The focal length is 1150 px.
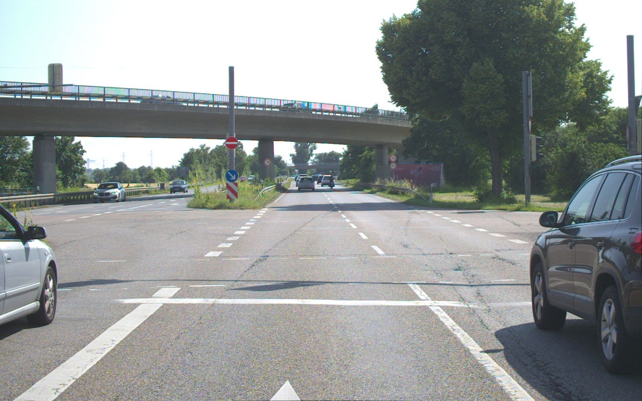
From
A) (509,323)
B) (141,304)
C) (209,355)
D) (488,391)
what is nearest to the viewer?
(488,391)

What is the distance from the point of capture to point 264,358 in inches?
372

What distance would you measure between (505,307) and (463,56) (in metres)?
48.4

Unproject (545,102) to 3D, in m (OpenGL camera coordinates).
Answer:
(11.71, 4.81, -59.28)

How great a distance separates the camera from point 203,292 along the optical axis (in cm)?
1458

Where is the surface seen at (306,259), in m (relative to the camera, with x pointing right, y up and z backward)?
(-0.22, -1.12, -20.59)

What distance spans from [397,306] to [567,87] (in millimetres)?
48379

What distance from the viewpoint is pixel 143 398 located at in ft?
25.6

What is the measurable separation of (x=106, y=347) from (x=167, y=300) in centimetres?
370

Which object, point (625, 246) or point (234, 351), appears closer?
point (625, 246)

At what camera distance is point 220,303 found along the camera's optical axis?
13365 millimetres

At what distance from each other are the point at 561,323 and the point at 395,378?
118 inches

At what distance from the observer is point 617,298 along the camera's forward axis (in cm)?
909

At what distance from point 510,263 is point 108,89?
2471 inches

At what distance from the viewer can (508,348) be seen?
1022cm

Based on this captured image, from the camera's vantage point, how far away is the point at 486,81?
5894 cm

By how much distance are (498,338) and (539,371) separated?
1831 mm

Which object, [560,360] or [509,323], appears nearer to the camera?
[560,360]

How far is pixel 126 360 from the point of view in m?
9.29

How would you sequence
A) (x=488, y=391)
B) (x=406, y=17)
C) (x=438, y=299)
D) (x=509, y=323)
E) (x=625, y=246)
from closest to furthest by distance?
(x=488, y=391), (x=625, y=246), (x=509, y=323), (x=438, y=299), (x=406, y=17)

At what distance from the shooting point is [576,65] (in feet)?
200

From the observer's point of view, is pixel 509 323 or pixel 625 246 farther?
pixel 509 323

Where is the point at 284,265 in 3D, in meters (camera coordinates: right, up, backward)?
(-0.57, -1.14, -18.93)
